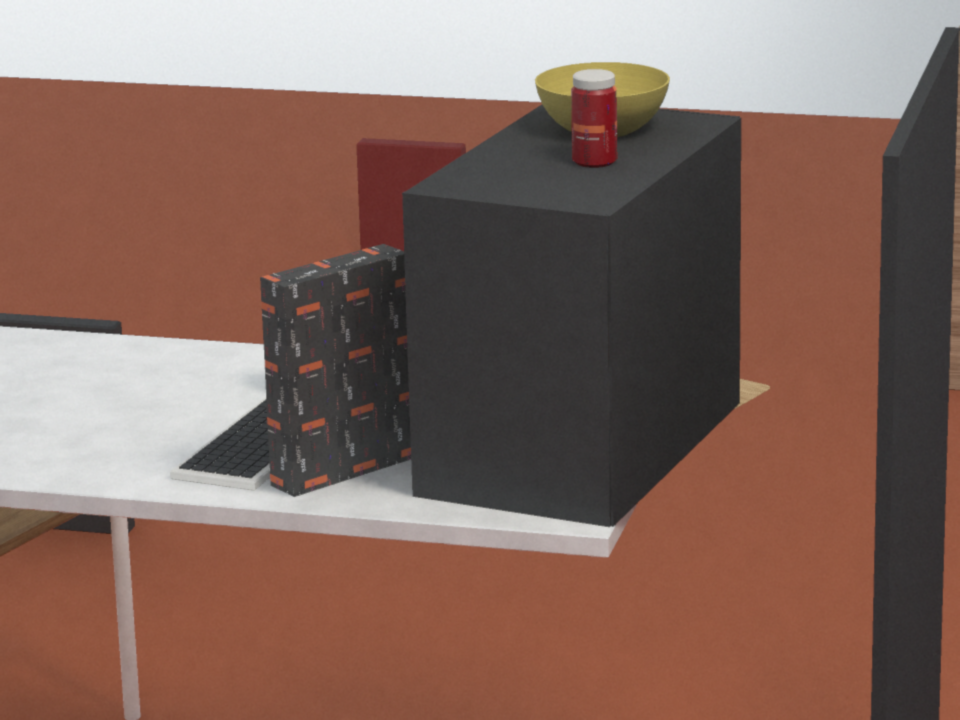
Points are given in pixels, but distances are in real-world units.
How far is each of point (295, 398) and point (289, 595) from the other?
177.9cm

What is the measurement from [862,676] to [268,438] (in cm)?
167.4

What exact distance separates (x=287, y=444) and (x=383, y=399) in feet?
0.526

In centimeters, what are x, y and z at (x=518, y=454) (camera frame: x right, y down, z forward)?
(5.1, 12.6, 418.1)

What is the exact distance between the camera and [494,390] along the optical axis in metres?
4.164

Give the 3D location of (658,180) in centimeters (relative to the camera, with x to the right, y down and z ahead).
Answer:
(23.6, -23.7, 415.5)

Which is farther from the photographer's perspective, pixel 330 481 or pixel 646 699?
pixel 646 699

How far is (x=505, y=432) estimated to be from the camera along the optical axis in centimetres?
417.8

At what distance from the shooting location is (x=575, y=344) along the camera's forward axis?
4.090m

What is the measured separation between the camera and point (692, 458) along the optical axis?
258.57 inches

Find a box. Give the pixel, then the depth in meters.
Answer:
(336, 369), 4.271 meters

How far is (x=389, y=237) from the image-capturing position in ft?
25.633

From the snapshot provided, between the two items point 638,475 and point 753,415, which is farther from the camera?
point 753,415

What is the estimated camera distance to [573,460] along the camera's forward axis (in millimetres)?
4148

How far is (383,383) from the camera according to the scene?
4331 millimetres

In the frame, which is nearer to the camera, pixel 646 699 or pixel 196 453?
pixel 196 453

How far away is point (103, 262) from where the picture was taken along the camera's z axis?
7.885 m

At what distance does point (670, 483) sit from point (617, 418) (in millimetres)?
2335
